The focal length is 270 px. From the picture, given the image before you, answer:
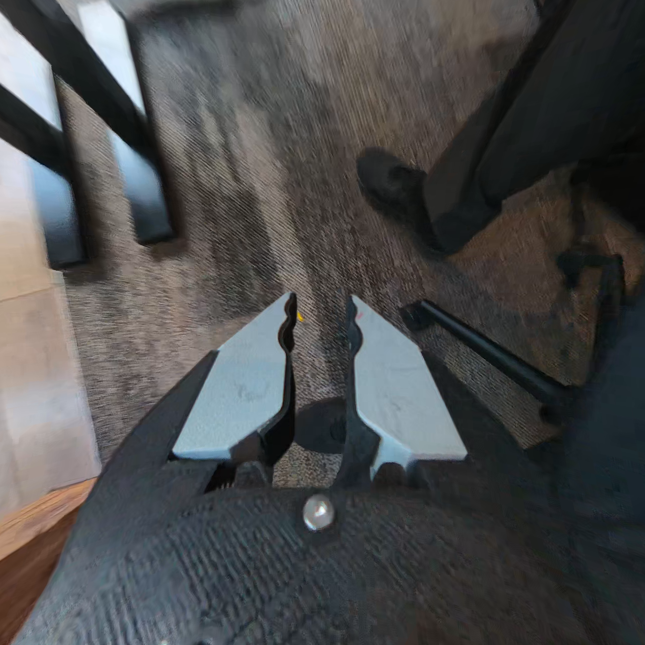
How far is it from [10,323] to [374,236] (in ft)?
2.680

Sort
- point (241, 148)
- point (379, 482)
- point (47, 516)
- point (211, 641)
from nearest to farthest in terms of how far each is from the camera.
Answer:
1. point (211, 641)
2. point (379, 482)
3. point (47, 516)
4. point (241, 148)

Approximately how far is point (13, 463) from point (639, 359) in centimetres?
95.4

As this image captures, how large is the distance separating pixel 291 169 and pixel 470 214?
1.282 feet

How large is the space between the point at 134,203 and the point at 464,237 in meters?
0.686

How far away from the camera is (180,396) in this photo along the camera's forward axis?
0.077 m

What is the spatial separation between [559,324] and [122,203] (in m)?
1.015

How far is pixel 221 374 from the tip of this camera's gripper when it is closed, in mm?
81

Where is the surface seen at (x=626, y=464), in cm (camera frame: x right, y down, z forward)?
(15.5, 7.2, 13.8)

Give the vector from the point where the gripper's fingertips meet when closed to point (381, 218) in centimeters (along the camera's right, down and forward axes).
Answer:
(13.5, -22.3, 46.6)

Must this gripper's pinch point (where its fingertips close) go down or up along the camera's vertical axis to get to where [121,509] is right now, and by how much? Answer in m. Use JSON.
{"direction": "down", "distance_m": 0.052}

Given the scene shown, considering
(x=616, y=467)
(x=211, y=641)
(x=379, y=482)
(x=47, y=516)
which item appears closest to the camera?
(x=211, y=641)

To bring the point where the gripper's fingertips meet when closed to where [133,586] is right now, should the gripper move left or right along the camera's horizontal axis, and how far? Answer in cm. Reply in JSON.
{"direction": "left", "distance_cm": 2.9}

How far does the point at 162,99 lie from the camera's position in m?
0.610

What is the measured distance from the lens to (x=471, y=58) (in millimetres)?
642

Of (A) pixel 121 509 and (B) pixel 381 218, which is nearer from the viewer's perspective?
(A) pixel 121 509

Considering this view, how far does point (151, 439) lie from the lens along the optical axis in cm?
6.6

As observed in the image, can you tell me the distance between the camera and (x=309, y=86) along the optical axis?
621 mm

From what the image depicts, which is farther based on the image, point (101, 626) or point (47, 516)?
point (47, 516)

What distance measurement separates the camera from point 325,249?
61.0cm

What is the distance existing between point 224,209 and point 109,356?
0.406 metres

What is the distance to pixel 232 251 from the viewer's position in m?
0.604

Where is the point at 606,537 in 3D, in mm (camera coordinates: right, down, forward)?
(140, 106, 134)

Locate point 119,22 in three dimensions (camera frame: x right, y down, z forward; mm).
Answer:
(-456, -673, 607)

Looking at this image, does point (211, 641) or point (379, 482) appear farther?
point (379, 482)

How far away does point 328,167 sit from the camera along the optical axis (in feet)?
2.020

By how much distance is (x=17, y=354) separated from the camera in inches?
22.85
